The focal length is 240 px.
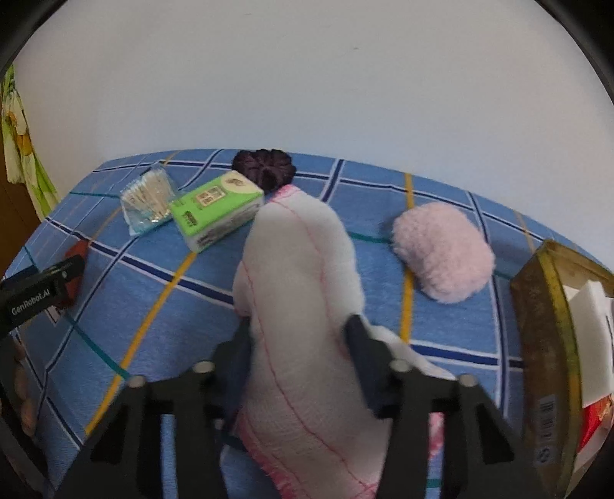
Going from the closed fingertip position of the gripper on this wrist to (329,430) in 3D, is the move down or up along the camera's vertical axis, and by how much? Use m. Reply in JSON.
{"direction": "down", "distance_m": 0.027}

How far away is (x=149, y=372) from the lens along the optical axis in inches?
3.99

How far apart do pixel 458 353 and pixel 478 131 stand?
0.20 meters

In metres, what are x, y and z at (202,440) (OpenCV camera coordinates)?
(-0.025, 0.045, 0.043)

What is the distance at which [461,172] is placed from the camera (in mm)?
189

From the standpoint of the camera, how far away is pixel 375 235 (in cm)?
16.3

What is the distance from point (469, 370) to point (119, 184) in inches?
16.34

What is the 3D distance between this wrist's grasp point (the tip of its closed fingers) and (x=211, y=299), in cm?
5.6

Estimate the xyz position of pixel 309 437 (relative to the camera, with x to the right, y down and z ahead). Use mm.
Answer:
(4, 67, 71)

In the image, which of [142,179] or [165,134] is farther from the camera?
[165,134]

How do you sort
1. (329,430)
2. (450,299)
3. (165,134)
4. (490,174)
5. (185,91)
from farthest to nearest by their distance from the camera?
(165,134) → (185,91) → (490,174) → (450,299) → (329,430)

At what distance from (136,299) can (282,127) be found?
213mm

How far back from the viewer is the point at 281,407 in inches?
3.03

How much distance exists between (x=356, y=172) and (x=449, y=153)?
10.1 centimetres

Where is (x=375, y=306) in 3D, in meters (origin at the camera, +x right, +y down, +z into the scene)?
(0.043, 0.026, 0.128)

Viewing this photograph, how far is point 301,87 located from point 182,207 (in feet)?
0.51

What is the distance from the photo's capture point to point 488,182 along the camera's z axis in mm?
181

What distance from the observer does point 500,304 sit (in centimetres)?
12.0

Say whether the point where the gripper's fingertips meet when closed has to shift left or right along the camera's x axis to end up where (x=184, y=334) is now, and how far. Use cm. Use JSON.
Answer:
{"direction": "left", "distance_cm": 6.7}

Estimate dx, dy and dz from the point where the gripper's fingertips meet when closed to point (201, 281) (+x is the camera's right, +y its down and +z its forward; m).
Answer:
(-0.064, -0.023, 0.012)

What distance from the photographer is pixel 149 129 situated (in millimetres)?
259

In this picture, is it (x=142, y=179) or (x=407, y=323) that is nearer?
(x=407, y=323)

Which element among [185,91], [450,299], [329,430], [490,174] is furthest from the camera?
[185,91]

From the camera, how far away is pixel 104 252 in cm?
16.2

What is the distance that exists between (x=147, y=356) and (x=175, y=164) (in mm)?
240

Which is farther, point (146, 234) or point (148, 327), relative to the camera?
point (146, 234)

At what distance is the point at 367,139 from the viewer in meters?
0.20
